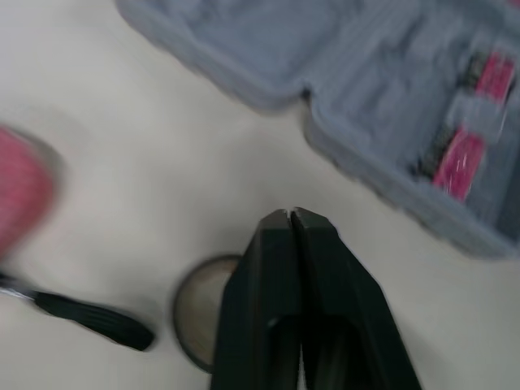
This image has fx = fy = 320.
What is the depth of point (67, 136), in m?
0.142
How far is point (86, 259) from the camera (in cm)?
12.1
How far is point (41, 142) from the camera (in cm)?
13.9
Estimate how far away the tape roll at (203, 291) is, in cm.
11.4
